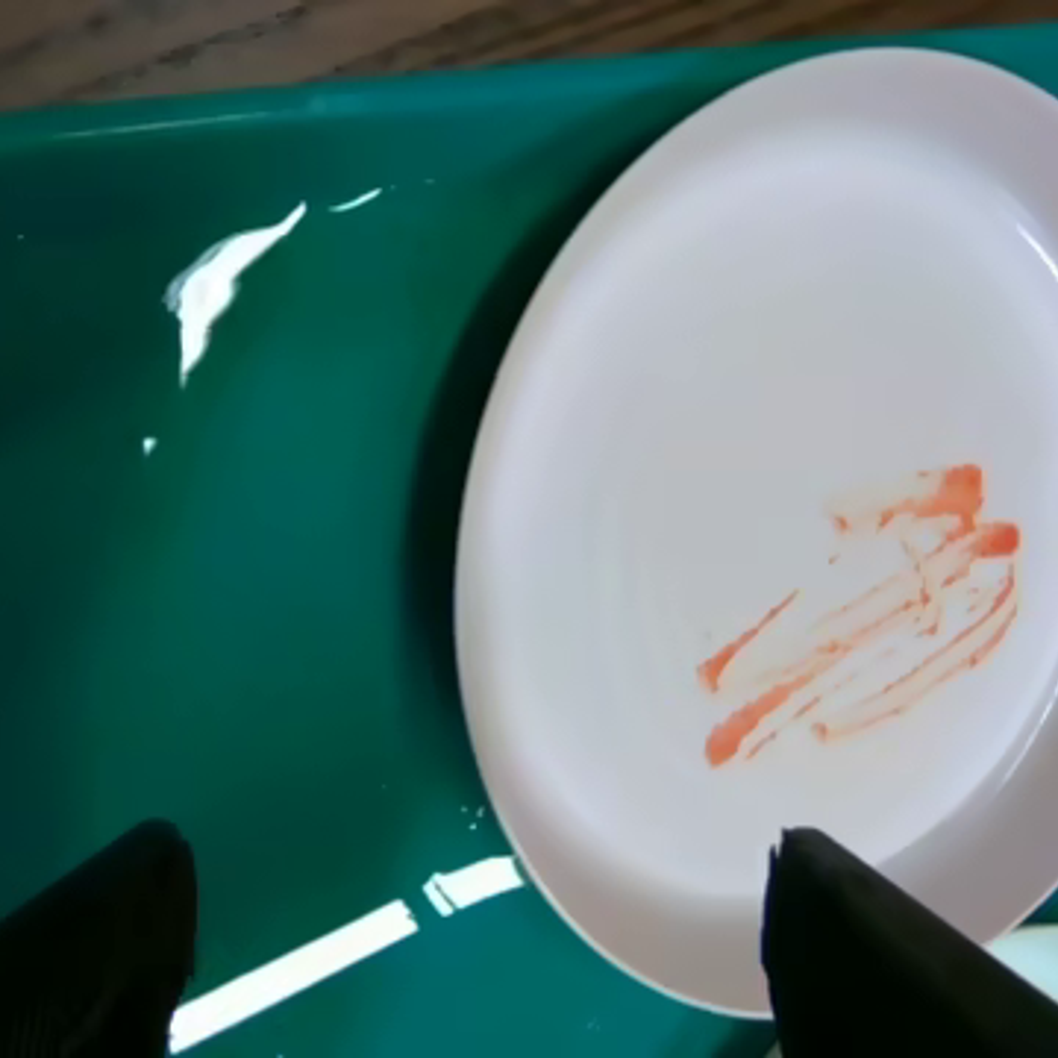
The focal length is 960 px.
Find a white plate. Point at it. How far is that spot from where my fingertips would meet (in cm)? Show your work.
Where the fingertips would meet: at (471, 870), depth ≈ 9.5 cm
White plate: at (859, 386), depth ≈ 19.5 cm
Forward = object depth − fingertip depth = 19.5 − 9.5 = 10.0 cm
Right of the fingertips ≈ 7.9 cm
Down from the fingertips ≈ -6.4 cm
Total distance = √(forward² + right² + down²) = √(10.0² + 7.9² + (-6.4)²) = 14.3 cm
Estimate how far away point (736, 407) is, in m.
0.185
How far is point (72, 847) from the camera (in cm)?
15.5
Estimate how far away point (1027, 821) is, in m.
0.219
